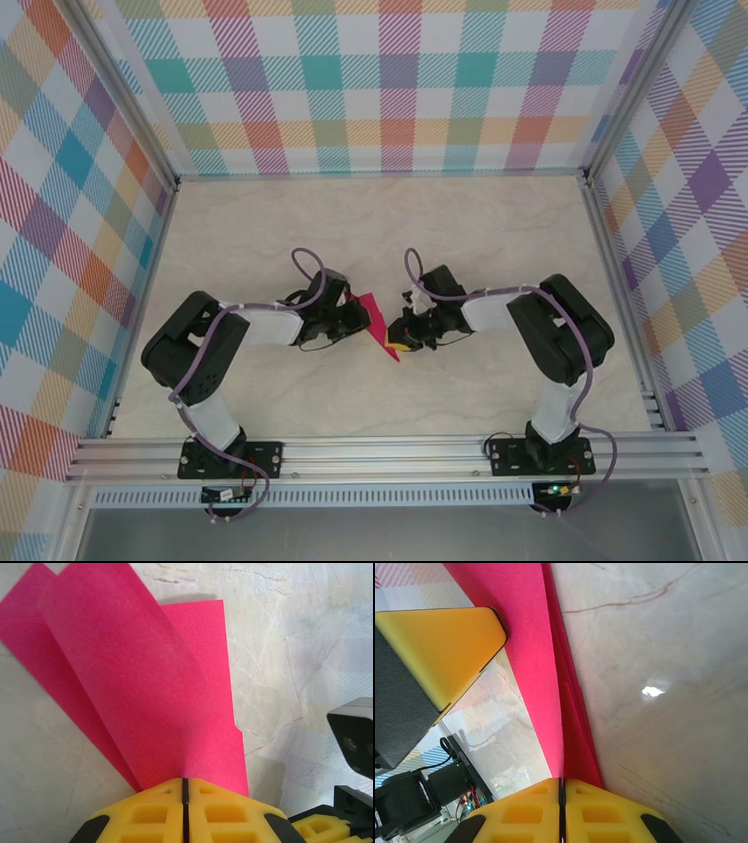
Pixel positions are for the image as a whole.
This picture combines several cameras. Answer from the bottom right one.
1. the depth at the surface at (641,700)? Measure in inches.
2.2 inches
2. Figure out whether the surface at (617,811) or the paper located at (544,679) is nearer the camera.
the surface at (617,811)
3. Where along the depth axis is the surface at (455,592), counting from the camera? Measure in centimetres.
13.4 centimetres
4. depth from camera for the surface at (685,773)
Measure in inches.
2.2 inches
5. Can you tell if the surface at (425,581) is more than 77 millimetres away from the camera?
yes
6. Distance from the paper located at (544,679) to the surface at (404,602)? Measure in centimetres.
31.5 centimetres
